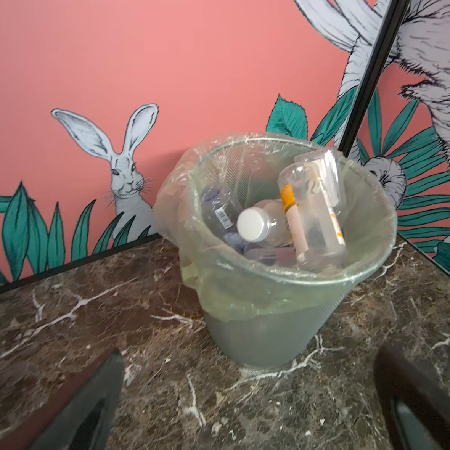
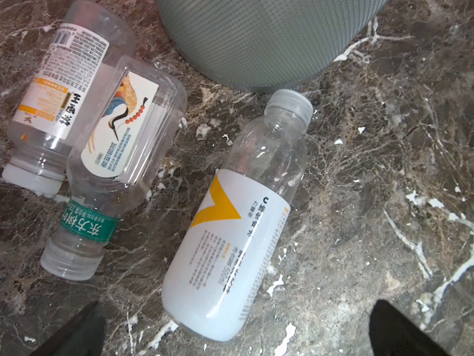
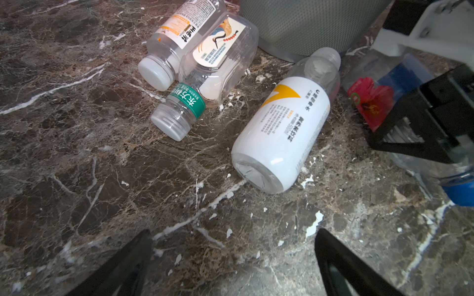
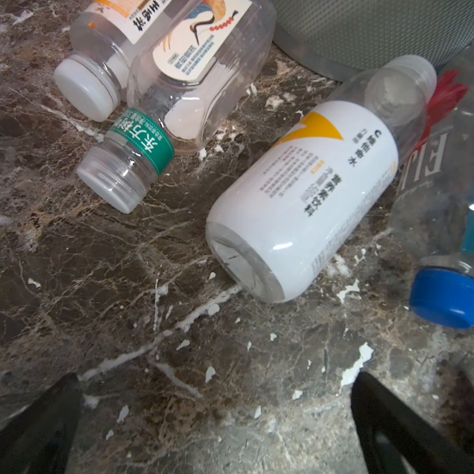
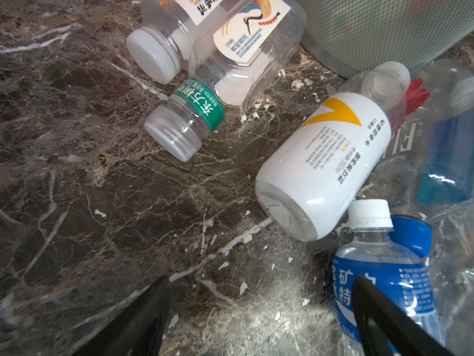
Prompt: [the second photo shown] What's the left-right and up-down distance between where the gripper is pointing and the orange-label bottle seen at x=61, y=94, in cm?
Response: 13 to the left / 4 up

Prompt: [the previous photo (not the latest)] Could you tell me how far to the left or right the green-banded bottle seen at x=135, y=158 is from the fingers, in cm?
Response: 4 to the left

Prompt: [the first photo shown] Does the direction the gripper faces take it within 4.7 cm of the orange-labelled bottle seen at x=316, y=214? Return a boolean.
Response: false

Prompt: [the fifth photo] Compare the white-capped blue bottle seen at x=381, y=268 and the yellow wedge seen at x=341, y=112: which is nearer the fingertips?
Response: white-capped blue bottle

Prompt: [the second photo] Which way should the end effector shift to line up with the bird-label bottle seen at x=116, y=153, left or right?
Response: left

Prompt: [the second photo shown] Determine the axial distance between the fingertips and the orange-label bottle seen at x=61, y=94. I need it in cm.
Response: 15

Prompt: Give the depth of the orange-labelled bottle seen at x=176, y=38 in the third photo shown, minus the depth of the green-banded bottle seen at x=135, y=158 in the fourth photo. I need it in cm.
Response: 3

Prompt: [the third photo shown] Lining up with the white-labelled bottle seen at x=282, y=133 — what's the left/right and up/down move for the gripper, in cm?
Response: 4 to the right / 3 up

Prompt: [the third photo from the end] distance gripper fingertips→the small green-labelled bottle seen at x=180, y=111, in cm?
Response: 13

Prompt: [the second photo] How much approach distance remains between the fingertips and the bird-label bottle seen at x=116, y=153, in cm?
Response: 12

